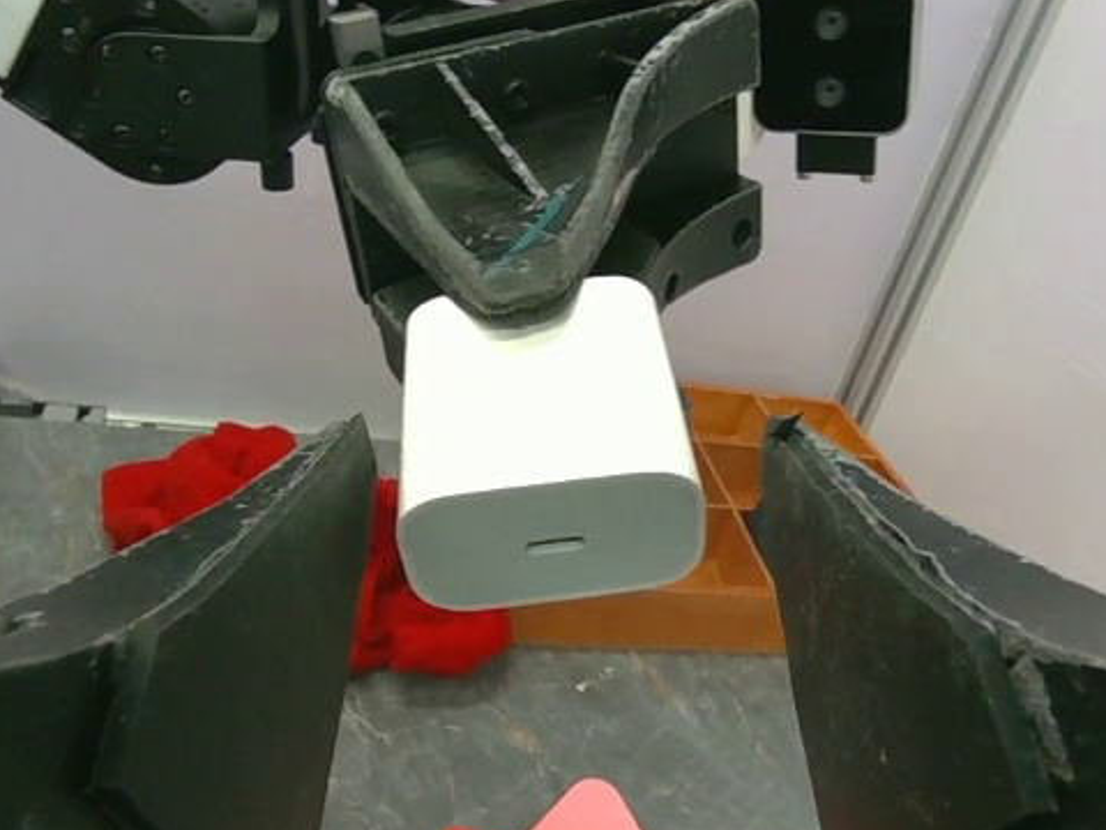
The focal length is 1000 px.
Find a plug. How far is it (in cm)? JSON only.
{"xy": [547, 441], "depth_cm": 13.5}
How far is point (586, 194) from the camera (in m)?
0.168
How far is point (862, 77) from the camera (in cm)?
26.6
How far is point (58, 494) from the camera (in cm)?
60.7
